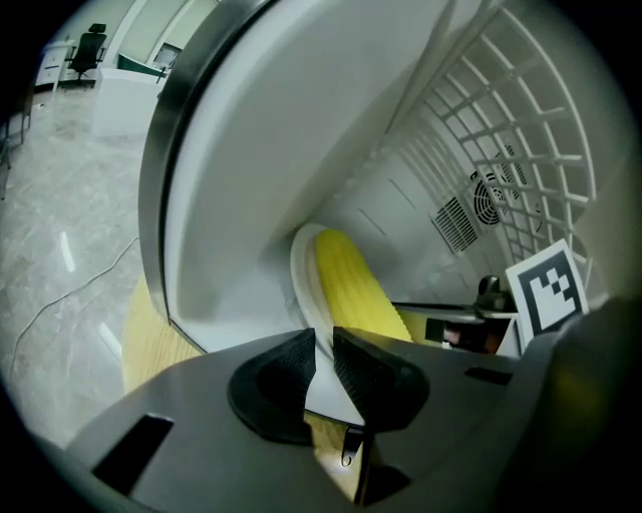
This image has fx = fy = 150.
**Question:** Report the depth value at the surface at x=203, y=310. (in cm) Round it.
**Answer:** 7

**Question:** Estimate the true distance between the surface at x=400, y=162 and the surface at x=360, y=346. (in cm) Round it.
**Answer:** 22

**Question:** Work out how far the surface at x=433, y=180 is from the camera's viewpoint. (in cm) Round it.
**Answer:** 18

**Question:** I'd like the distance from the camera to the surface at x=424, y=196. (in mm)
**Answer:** 188

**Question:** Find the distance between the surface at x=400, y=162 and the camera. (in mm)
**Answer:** 176

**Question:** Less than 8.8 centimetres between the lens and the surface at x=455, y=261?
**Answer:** no

